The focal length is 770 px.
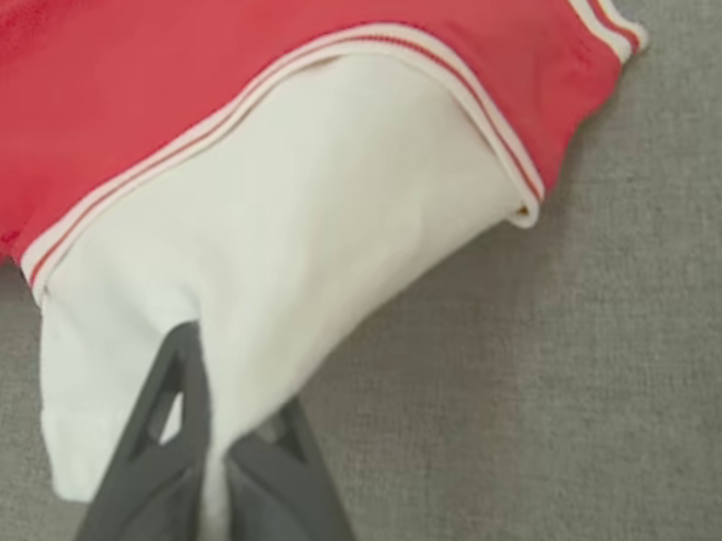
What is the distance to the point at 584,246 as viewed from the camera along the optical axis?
0.192 metres

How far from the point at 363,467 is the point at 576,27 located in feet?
0.427

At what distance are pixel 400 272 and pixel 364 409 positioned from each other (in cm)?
6.6

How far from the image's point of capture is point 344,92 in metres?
0.138

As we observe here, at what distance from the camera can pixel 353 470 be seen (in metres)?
0.181

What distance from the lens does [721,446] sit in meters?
0.161

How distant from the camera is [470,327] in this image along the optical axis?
190mm

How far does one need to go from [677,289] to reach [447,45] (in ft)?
0.249

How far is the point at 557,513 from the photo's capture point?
0.164 meters

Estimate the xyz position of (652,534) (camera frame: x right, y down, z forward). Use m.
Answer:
(0.056, 0.051, 0.158)

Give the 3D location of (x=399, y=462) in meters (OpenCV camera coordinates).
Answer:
(0.008, 0.044, 0.179)

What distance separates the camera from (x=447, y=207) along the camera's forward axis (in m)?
0.143

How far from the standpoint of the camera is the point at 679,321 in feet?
0.578

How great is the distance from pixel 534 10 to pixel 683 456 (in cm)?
12.0

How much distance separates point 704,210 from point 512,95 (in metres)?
0.053

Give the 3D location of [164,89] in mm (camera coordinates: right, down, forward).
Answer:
(-65, -60, 245)

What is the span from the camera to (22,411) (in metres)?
0.223
